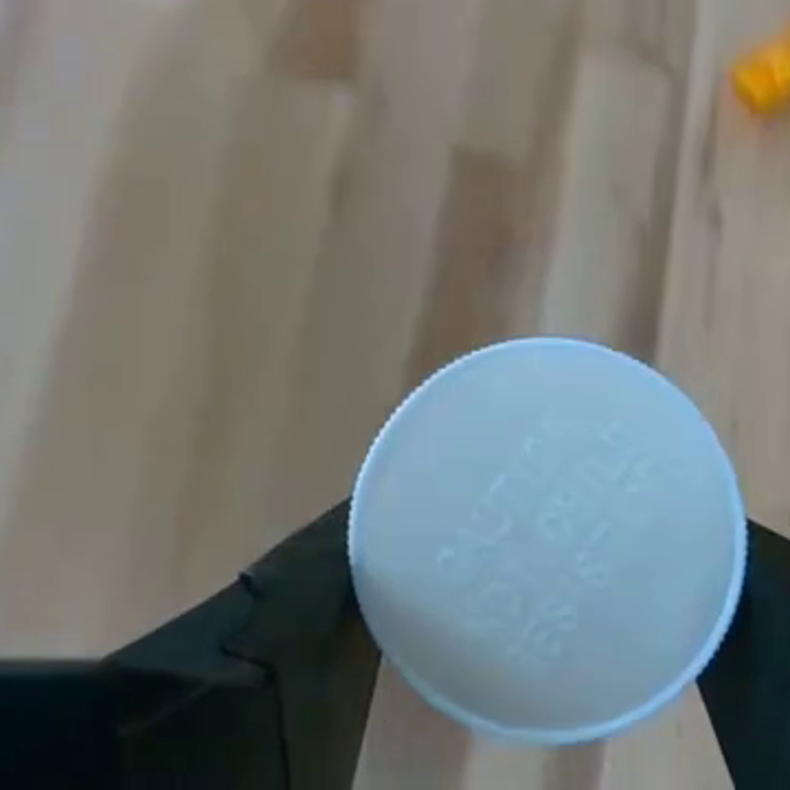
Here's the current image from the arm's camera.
[request] Determine the physical width of the white cap seen at <547, 512>.
[reply] 1.7 inches
[request] How far from the camera would you say the white cap seen at <547, 512> is?
[reply] 3.1 inches
